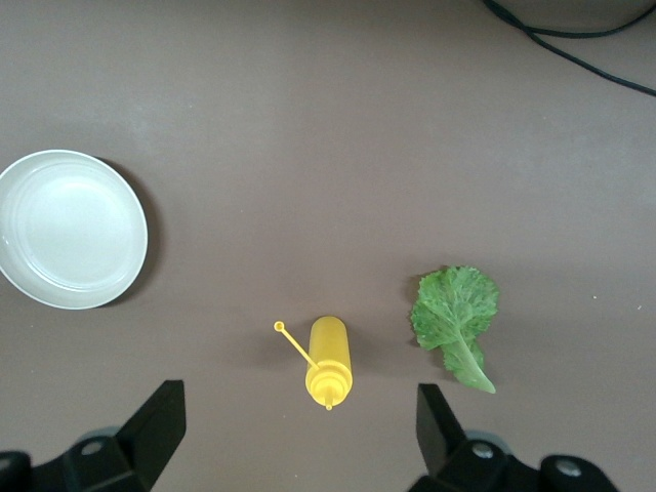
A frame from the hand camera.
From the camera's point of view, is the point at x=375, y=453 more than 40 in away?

no

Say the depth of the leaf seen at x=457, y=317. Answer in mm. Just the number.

512

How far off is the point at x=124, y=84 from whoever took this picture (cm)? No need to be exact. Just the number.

48

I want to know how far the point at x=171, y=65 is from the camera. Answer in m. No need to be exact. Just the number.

0.48

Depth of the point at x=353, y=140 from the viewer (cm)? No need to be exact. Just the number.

50

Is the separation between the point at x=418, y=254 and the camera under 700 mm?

yes

